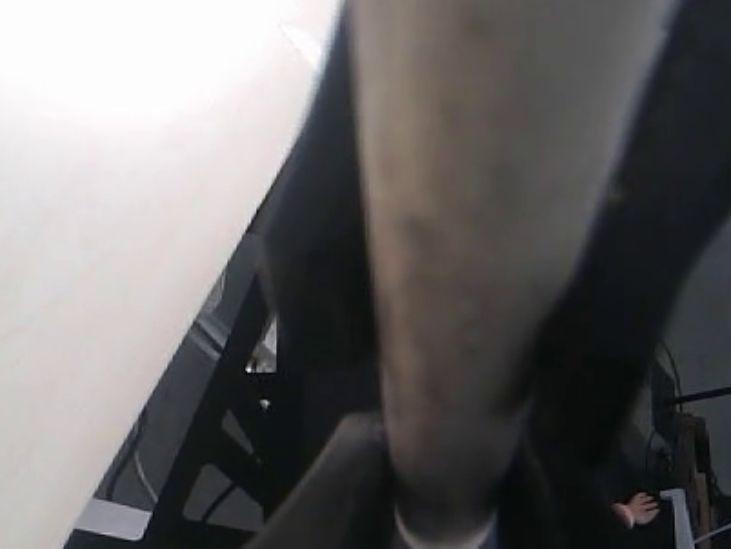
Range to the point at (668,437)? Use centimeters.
Approx. 261.6 cm.
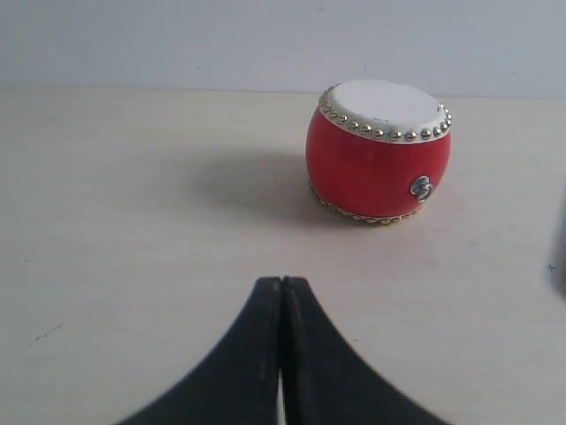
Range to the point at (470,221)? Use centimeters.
Approx. 44.0 cm.
